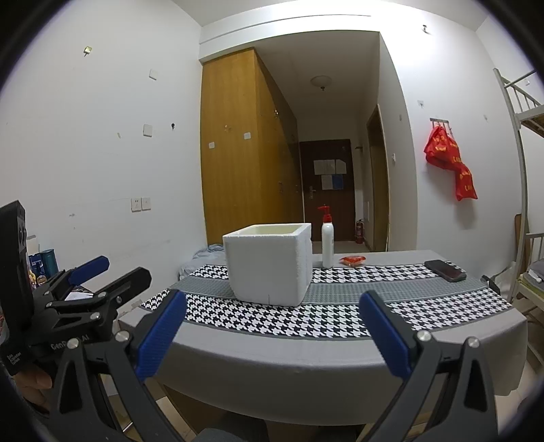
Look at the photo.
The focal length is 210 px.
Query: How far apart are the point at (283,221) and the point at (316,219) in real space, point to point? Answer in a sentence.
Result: The real-world distance between the point at (283,221) and the point at (316,219) is approximately 1.75 m.
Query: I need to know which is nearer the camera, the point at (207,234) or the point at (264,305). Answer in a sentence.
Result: Of the point at (207,234) and the point at (264,305), nearest the camera position is the point at (264,305).
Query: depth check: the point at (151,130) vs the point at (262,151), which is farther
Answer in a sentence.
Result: Of the point at (151,130) and the point at (262,151), the one sitting further away is the point at (262,151).
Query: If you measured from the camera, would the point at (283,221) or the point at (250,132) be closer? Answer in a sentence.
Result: The nearer to the camera, of the point at (283,221) and the point at (250,132), is the point at (250,132).
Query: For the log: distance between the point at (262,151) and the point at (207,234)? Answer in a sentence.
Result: The distance from the point at (262,151) to the point at (207,234) is 0.88 m.
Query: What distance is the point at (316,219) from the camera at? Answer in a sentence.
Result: The camera sees the point at (316,219) at a depth of 3.93 m.
